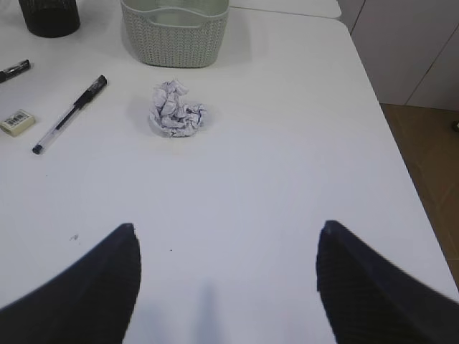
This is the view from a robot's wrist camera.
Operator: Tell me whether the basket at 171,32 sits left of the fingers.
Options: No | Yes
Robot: Yes
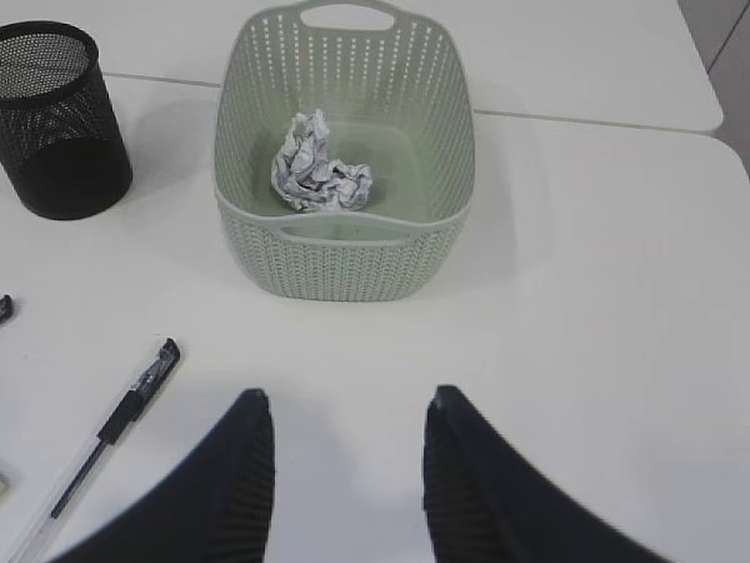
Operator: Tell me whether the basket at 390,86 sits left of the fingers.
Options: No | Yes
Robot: No
